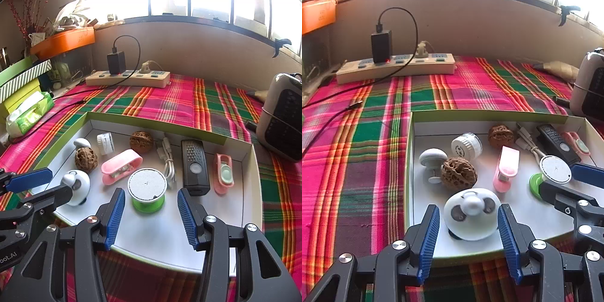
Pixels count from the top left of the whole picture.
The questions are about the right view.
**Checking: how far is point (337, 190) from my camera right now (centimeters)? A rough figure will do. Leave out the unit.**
16

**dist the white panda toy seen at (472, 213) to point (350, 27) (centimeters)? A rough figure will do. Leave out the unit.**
55

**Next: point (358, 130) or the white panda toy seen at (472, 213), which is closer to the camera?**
white panda toy seen at (472, 213)

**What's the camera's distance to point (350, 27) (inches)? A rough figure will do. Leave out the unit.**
15

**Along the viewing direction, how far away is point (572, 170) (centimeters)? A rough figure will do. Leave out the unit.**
16

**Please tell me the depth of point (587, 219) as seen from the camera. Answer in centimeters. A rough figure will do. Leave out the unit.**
9

